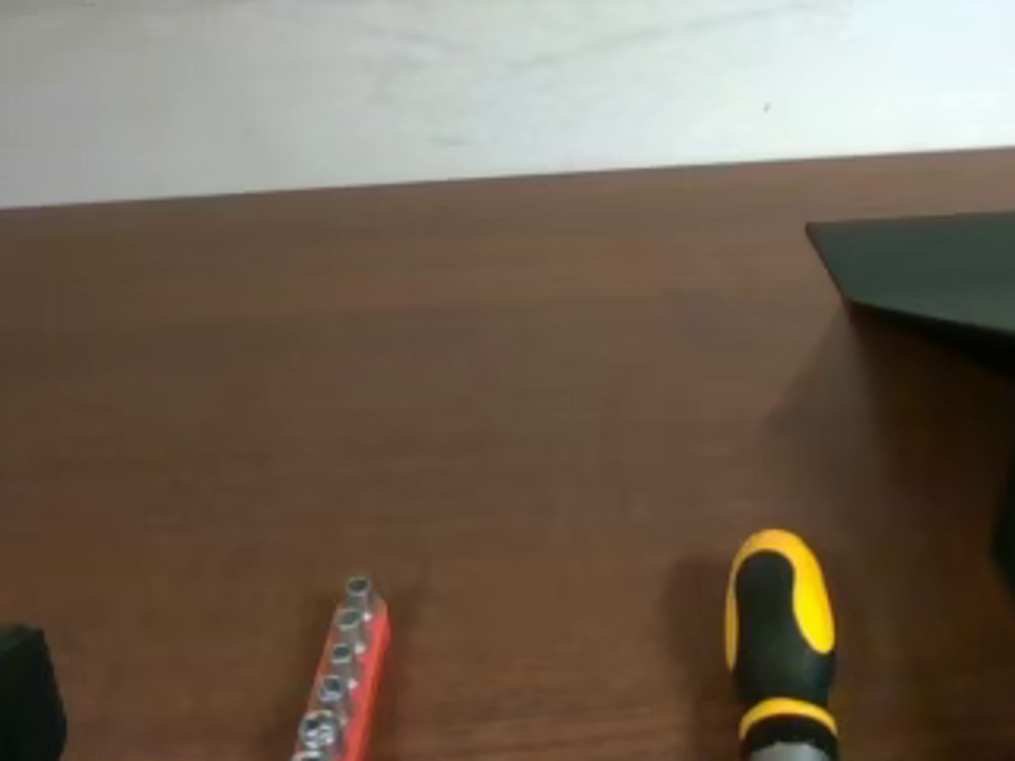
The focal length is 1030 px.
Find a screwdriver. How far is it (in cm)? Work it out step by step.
Position in the image: (778, 597)
Edge pixels: (745, 705), (827, 702)
Size in pixels = sqrt((827 - 745)^2 + (705 - 702)^2) = 82 px
Actual size ≈ 2.1 cm
Depth = focal length * actual size / size in pixels = 1030 * 2.1 / 82 = 26.4 cm
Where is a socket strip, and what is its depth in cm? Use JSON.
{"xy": [334, 734], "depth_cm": 26.6}
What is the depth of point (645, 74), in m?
0.595
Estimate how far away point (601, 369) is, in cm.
44.4
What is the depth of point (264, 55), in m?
0.576
